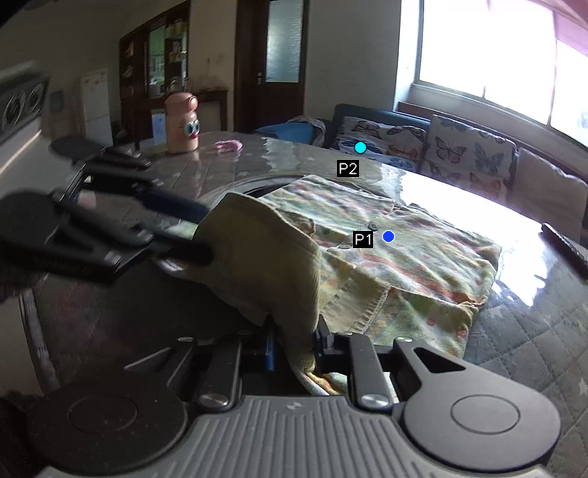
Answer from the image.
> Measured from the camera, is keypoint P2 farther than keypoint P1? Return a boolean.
true
